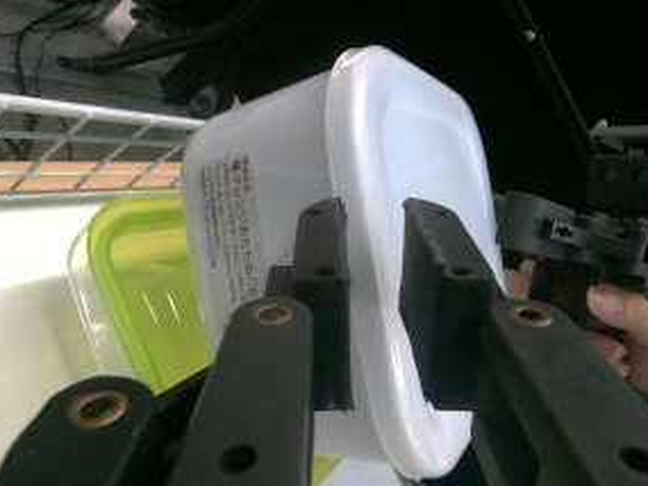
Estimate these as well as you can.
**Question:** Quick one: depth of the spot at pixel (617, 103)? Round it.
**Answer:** It's about 114 cm away.

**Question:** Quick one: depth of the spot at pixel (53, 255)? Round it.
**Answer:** It's about 19 cm away.

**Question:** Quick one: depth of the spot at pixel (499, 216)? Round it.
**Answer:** It's about 21 cm away.

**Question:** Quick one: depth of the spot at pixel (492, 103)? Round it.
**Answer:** It's about 123 cm away.

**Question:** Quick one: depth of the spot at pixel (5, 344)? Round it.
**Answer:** It's about 16 cm away.

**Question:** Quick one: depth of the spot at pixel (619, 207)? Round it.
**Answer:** It's about 27 cm away.

